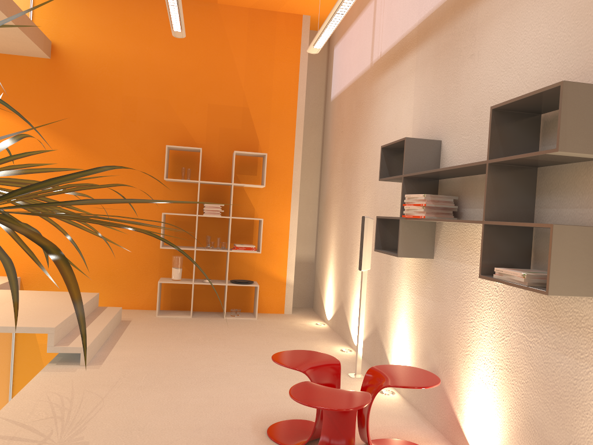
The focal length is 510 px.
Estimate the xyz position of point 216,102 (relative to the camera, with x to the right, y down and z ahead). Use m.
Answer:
(-1.00, -1.50, 6.42)

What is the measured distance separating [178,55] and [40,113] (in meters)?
1.78

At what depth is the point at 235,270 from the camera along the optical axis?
652 centimetres

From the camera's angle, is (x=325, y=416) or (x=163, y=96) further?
(x=163, y=96)

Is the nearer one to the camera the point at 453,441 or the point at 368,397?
the point at 368,397

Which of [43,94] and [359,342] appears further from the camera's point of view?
[43,94]

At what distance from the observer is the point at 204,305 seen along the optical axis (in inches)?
254

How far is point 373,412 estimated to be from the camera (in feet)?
11.3

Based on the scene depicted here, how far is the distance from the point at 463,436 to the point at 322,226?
4.03 metres

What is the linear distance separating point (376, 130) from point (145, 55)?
126 inches

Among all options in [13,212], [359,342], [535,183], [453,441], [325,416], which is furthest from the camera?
[359,342]

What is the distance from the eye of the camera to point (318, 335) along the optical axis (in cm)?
555

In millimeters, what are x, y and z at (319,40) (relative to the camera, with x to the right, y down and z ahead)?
(202, -1566, 4417)

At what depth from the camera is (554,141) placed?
7.51ft

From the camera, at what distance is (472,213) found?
2.95 m

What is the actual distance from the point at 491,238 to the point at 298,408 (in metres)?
1.82

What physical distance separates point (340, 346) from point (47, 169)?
3.63 m

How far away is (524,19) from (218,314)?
4841 mm

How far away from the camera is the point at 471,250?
295cm

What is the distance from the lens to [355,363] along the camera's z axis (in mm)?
4230

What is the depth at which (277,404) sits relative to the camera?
349 centimetres

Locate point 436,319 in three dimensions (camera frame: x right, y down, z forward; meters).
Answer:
(0.91, 0.63, 3.33)

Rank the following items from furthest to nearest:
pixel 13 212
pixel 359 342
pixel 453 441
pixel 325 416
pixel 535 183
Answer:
pixel 359 342 → pixel 453 441 → pixel 325 416 → pixel 535 183 → pixel 13 212
